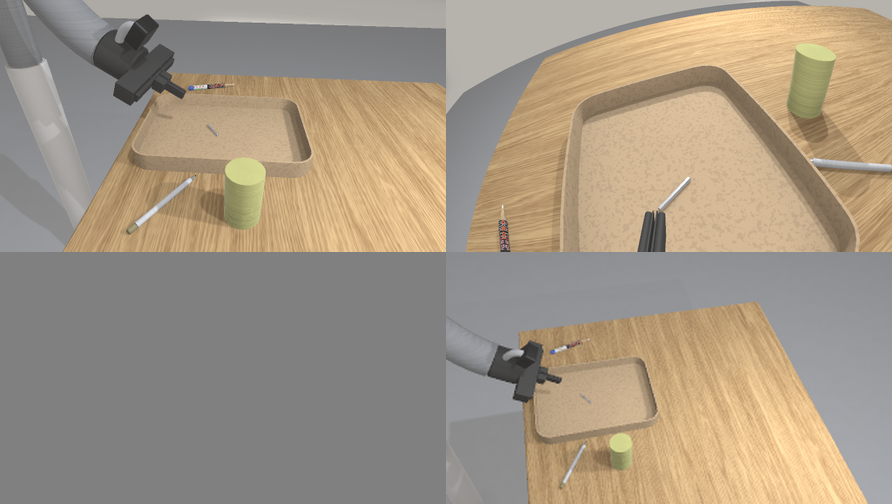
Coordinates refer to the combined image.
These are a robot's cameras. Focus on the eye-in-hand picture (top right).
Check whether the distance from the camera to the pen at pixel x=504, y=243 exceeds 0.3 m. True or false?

false

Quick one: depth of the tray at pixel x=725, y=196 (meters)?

0.163

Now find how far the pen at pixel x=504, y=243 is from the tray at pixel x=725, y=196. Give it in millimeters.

209

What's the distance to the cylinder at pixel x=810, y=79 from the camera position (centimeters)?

18.2

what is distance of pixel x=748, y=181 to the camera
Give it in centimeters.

16.9

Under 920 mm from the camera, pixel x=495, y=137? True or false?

false

